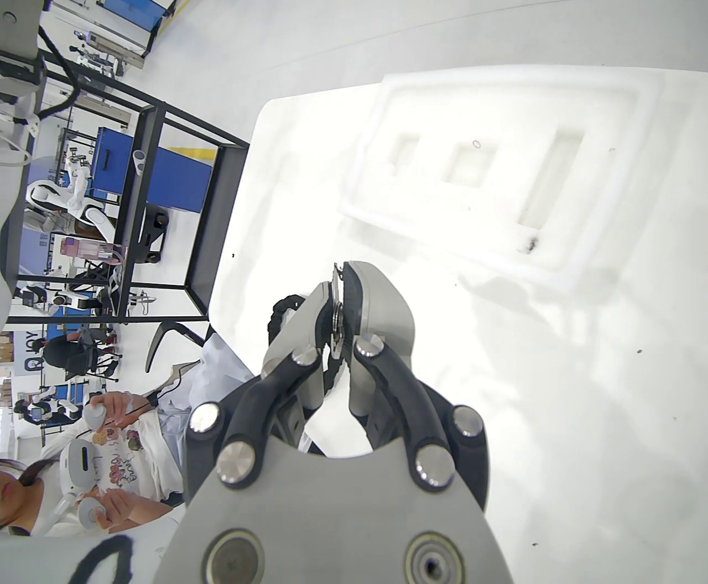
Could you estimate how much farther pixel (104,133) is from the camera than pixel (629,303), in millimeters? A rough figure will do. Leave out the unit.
1303
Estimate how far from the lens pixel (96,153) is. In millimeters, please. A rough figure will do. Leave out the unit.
1550
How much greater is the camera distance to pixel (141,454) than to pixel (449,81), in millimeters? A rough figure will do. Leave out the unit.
424
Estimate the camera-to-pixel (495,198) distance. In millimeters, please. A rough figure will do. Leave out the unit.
277
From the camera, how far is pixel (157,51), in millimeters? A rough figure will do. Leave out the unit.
3830
